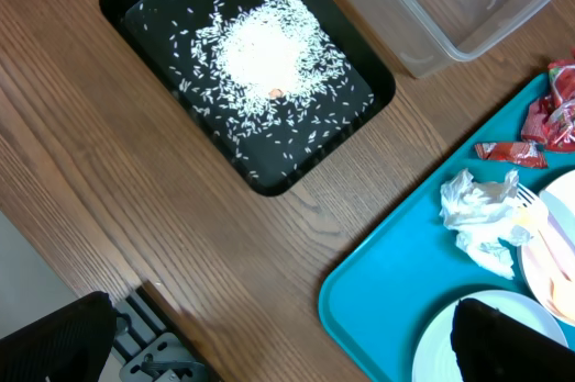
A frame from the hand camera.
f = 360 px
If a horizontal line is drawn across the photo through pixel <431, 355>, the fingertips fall above it.
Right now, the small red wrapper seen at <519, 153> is 40 cm from the gripper tips.
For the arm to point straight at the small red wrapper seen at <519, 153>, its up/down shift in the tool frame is 7 cm down.
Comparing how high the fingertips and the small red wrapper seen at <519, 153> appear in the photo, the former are lower.
